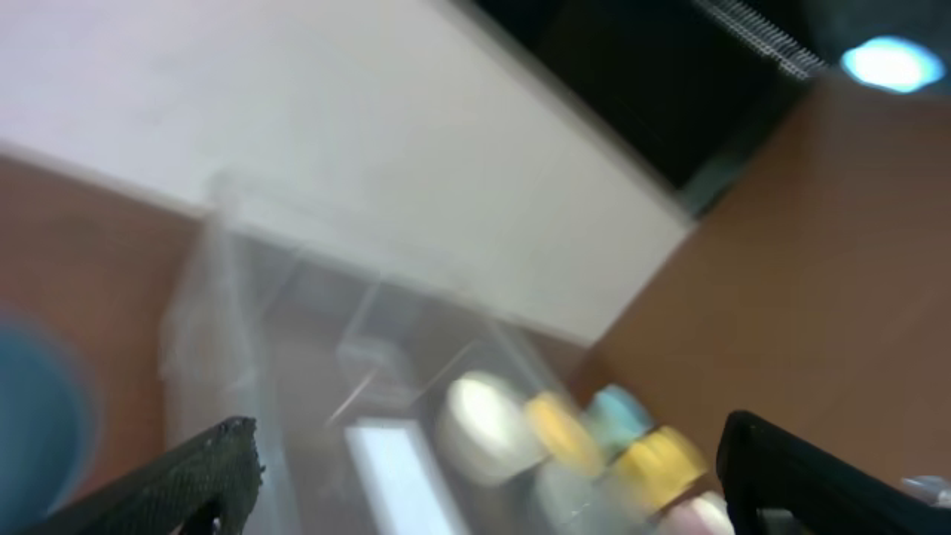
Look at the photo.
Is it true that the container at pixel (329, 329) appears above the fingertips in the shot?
Yes
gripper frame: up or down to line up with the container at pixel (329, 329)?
Down
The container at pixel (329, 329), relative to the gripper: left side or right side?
Left
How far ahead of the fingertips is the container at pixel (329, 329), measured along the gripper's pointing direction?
13.6 in
